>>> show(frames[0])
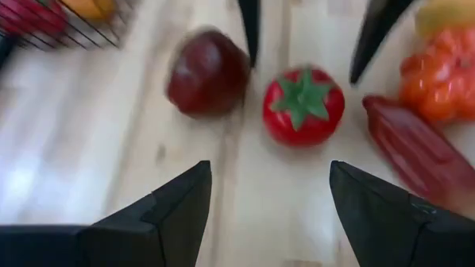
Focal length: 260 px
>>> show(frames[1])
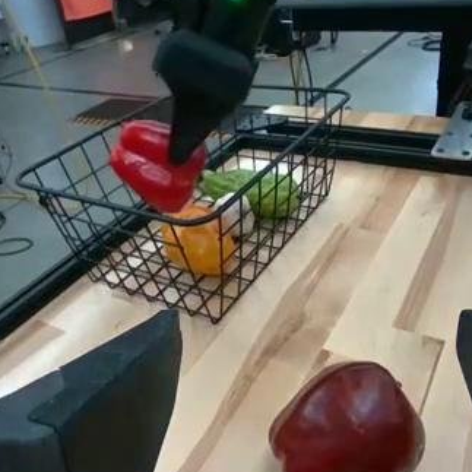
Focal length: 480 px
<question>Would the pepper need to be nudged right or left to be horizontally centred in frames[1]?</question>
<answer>right</answer>
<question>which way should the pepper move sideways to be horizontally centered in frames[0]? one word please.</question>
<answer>left</answer>
